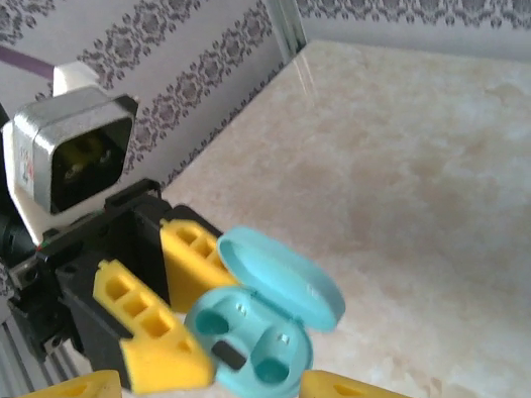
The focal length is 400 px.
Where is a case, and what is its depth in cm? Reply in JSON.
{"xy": [249, 325], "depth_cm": 16.9}
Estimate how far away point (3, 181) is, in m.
0.22
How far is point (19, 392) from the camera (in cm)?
59.0
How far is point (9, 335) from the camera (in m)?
0.67
